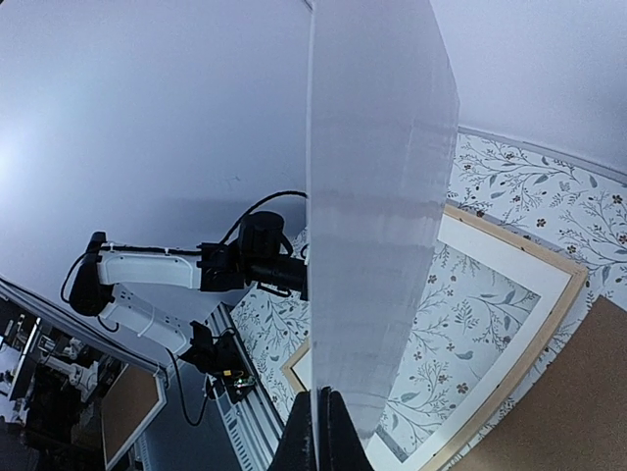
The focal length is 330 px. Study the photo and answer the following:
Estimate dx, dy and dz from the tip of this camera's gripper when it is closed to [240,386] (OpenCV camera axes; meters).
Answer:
(-0.161, 0.274, 0.561)

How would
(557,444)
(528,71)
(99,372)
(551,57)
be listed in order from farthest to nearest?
(99,372) > (528,71) > (551,57) > (557,444)

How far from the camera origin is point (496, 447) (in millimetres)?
328

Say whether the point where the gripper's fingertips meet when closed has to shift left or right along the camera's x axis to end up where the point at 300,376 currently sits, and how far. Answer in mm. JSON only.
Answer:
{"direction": "left", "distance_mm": 30}

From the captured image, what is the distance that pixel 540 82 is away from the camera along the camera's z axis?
0.428 meters

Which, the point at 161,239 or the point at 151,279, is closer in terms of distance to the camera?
the point at 151,279

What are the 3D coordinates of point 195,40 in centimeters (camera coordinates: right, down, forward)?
(-26.2, -42.1, 61.6)

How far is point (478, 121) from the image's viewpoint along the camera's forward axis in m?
0.652

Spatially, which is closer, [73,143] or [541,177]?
[541,177]

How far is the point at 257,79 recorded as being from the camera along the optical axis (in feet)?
2.350

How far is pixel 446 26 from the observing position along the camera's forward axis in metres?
0.493

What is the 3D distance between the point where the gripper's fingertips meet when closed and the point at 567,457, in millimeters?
412

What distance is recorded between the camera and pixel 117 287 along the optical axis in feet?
1.779

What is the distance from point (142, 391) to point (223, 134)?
814mm

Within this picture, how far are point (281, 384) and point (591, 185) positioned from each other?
681mm

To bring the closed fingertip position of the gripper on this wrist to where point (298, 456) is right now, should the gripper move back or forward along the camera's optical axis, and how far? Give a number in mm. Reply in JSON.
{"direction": "back", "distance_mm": 33}

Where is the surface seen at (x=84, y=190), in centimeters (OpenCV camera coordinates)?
(-51.6, -9.6, 62.2)

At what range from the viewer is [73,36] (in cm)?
48.3

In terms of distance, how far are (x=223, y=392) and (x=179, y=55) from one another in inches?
29.94

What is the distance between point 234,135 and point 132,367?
87.7 cm

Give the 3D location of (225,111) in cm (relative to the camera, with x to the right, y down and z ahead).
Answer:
(-20.4, -27.9, 71.3)

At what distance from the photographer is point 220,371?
674 millimetres

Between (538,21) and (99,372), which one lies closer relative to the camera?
(538,21)

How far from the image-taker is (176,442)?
686mm

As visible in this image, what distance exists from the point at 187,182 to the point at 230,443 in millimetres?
590

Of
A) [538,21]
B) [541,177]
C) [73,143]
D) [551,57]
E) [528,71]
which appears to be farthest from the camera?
[73,143]

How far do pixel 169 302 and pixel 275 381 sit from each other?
15.35 inches
